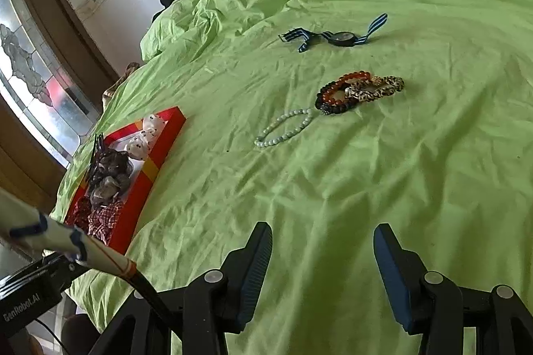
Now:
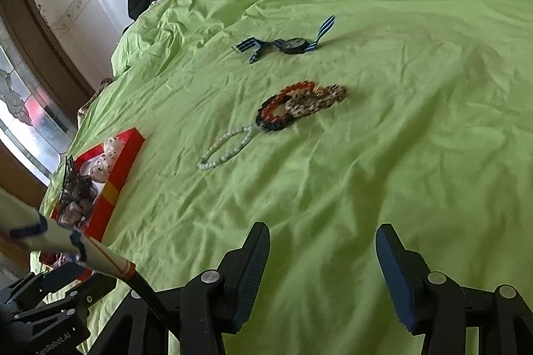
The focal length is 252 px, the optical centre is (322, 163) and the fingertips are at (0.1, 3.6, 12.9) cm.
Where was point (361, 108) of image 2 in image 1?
[417, 99]
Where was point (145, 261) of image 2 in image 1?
[198, 235]
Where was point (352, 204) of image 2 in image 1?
[424, 177]
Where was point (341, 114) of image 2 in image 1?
[399, 102]
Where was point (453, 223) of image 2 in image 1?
[506, 197]
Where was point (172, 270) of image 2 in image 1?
[232, 242]
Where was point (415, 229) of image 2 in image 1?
[476, 201]
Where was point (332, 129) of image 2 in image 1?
[393, 115]
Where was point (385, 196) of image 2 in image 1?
[447, 173]
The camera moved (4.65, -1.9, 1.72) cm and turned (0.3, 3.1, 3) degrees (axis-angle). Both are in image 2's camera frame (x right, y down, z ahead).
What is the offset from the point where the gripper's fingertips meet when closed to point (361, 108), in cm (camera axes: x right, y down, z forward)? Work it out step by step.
In image 1: (417, 99)
Lens distortion: too large to triangulate
Depth: about 22.8 cm
Right of the camera = (x - centre x) * depth / focal length = (361 - 322) * 22.8 / 252 = 3.5 cm
Down from the camera = (y - centre y) * depth / focal length = (108 - 163) * 22.8 / 252 = -5.0 cm
From the fingertips = (right, down, depth) - fingertips = (3.5, -5.0, 22.8) - (0.1, 3.6, 12.9) = (3.4, -8.6, 9.9) cm
Between the fingers? no
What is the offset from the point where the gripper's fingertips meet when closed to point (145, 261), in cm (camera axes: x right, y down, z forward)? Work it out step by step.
In image 1: (198, 235)
Lens distortion: too large to triangulate
Depth: about 18.8 cm
Right of the camera: about -17.4 cm
Down from the camera: about 9.7 cm
From the fingertips = (right, down, depth) - fingertips = (-17.4, 9.7, 18.8) - (0.1, 3.6, 12.9) = (-17.5, 6.1, 5.9) cm
Between the fingers? no
